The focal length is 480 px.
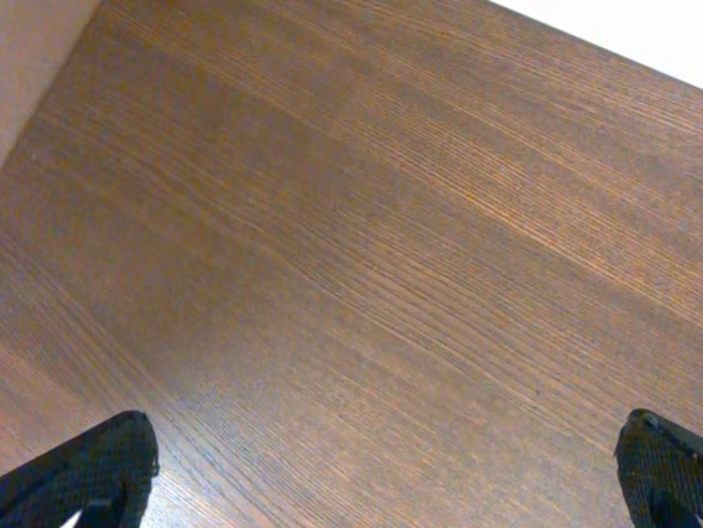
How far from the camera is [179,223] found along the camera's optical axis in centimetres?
39.5

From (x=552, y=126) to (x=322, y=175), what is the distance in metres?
0.174

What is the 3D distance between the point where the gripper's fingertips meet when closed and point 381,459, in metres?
0.258

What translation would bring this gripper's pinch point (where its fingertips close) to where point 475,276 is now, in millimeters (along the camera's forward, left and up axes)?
(236, -81, 25)

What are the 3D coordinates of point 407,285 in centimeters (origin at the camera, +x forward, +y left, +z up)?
(34.2, -4.1, -1.5)

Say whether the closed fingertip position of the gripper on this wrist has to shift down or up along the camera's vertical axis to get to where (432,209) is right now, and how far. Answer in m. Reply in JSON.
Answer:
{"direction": "up", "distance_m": 0.074}

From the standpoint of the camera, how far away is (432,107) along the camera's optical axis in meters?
0.356

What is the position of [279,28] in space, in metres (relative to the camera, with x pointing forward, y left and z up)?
(0.398, 0.059, 0.194)

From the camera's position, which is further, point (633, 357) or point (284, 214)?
point (284, 214)

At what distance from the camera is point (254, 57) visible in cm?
39.9

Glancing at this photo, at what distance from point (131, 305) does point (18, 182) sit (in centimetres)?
16.1

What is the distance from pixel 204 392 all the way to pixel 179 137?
20.7cm

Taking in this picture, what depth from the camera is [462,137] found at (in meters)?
0.347

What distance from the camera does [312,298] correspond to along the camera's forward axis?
0.359m

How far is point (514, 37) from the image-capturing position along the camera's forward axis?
34.7 centimetres

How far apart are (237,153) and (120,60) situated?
0.147 m

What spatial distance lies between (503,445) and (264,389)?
0.175 meters

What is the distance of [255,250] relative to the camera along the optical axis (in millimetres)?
375

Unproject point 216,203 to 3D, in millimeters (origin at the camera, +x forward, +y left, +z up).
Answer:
(389, 107, 48)

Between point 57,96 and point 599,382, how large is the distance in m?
0.500

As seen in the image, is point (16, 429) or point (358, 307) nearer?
point (358, 307)

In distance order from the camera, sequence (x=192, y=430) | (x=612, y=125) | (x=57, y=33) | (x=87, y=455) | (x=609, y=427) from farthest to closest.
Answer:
(x=57, y=33), (x=192, y=430), (x=612, y=125), (x=609, y=427), (x=87, y=455)

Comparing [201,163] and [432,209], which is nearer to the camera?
[432,209]

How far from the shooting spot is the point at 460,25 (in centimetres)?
35.9

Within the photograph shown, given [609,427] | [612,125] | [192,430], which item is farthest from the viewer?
[192,430]

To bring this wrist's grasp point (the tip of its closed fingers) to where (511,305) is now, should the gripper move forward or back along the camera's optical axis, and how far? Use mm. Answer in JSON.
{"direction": "forward", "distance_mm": 228}

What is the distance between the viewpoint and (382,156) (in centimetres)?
36.0
